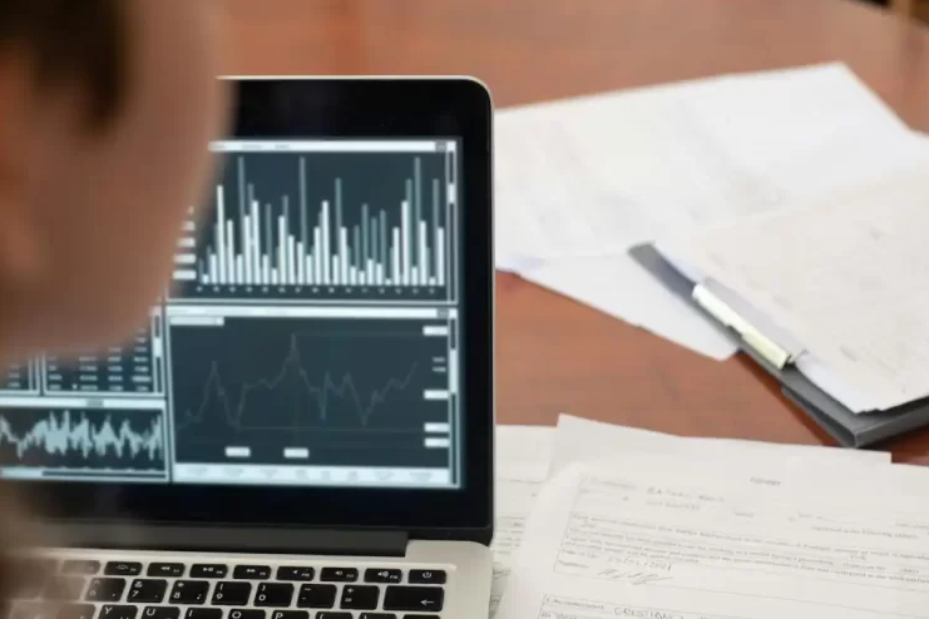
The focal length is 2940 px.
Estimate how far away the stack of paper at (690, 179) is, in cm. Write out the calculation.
Endpoints: (494, 225), (928, 162)
Actual size ≈ 26.8 cm
Size in pixels = √((928 - 494)² + (225 - 162)²) = 439 px
Distance from the camera = focal length × actual size / size in pixels = 2940 × 26.8 / 439 = 179.5 cm
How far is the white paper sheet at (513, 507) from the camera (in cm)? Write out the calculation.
Endpoints: (503, 424), (492, 618)
Actual size ≈ 9.5 cm
Size in pixels = √((503 - 492)² + (618 - 424)²) = 194 px
Distance from the camera = focal length × actual size / size in pixels = 2940 × 9.5 / 194 = 144.0 cm
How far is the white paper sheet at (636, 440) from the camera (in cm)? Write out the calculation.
Endpoints: (552, 457), (888, 453)
Actual size ≈ 16.7 cm
Size in pixels = √((888 - 552)² + (457 - 453)²) = 336 px
Distance from the camera = focal length × actual size / size in pixels = 2940 × 16.7 / 336 = 146.1 cm
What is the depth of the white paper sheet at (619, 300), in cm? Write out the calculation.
Endpoints: (524, 270), (730, 358)
Actual size ≈ 12.2 cm
Size in pixels = √((730 - 524)² + (358 - 270)²) = 224 px
Distance from the camera = focal length × actual size / size in pixels = 2940 × 12.2 / 224 = 160.1 cm
